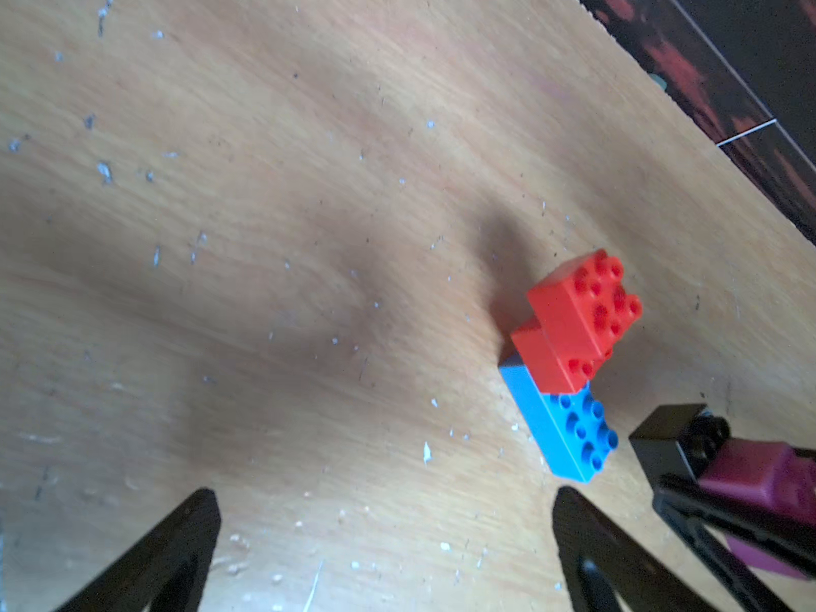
Rotate the picture 270 degrees clockwise. Does the lego @ (755,473) end up above or below the blue brick @ (565,419)? Format: JSON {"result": "above"}
Scanning the image like a line of Arabic text, which would you come to first, the blue brick @ (565,419) or the lego @ (755,473)? Format: JSON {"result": "the lego"}
